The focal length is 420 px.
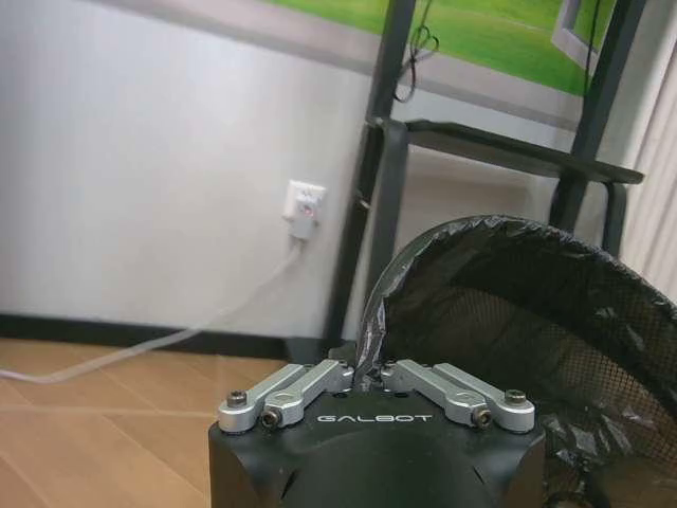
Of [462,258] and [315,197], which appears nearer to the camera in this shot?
[462,258]

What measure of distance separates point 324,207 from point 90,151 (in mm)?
494

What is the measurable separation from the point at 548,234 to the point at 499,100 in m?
0.889

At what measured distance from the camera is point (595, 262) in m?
0.246

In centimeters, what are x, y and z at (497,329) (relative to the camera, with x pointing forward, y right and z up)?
(27.8, 10.5, -4.6)

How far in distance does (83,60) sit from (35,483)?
72.3 cm

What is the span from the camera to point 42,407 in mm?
703

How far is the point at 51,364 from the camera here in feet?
2.682

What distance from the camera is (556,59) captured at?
1011 mm

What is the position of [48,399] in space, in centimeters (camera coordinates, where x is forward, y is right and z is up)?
(72.5, -51.4, -24.3)

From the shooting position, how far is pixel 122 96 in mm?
815

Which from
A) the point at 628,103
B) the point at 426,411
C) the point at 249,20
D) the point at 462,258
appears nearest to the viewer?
the point at 426,411

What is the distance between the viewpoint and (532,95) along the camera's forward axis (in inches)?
40.17

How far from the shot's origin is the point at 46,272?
2.835 ft

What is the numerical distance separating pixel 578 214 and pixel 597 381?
33.74 inches

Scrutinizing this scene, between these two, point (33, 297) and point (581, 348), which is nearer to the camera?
point (581, 348)

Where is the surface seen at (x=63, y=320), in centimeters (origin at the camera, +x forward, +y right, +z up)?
(88.9, -59.6, -12.6)

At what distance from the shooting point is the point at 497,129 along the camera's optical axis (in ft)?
3.351

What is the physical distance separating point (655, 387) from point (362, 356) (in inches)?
7.44

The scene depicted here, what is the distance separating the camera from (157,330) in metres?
0.940

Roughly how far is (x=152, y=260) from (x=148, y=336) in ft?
0.567

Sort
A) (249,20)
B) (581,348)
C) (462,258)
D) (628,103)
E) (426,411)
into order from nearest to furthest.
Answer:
(426,411) → (462,258) → (581,348) → (249,20) → (628,103)

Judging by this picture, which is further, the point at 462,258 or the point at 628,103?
the point at 628,103
